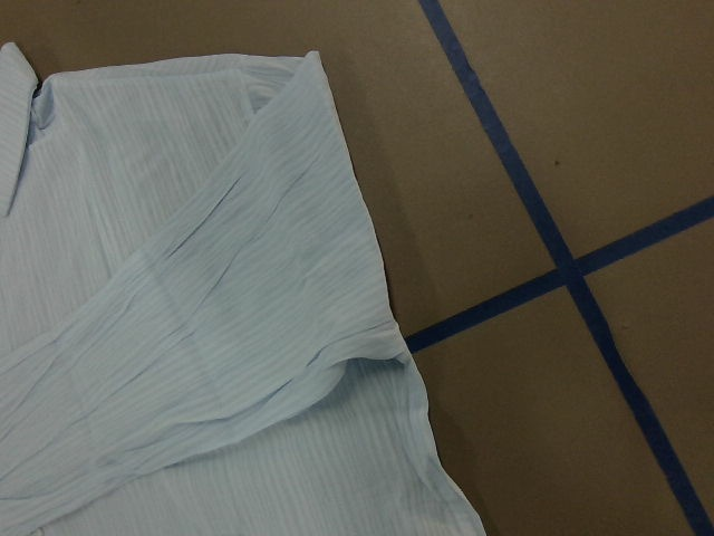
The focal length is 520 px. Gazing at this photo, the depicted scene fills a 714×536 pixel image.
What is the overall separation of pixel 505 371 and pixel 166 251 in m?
0.224

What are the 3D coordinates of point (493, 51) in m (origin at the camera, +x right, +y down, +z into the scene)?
(0.078, -0.124, 0.299)

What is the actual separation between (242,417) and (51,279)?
171 millimetres

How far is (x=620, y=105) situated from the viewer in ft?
0.922

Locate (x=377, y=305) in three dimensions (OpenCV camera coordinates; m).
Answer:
(0.011, 0.022, 0.285)

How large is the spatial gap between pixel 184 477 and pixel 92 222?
18.1cm

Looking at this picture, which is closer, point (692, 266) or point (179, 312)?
point (692, 266)

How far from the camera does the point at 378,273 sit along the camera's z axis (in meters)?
0.289

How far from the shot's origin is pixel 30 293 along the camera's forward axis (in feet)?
1.190

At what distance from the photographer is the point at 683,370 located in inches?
10.41

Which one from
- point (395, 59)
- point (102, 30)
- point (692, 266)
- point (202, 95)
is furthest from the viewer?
point (102, 30)

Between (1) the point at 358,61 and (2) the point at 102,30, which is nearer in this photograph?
(1) the point at 358,61

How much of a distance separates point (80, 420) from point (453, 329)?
0.252 metres

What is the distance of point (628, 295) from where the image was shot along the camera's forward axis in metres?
0.273

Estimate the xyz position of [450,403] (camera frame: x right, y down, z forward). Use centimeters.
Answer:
(5.2, 7.7, 29.1)

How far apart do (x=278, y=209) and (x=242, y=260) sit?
0.040 metres

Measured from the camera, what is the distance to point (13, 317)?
14.36 inches

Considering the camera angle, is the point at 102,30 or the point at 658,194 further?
the point at 102,30

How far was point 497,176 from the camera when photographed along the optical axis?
0.963 ft

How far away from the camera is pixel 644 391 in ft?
0.880

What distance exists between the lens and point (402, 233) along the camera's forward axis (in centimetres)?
30.4

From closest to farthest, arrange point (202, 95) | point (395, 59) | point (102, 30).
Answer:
1. point (395, 59)
2. point (202, 95)
3. point (102, 30)

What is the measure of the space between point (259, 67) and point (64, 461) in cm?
29.0
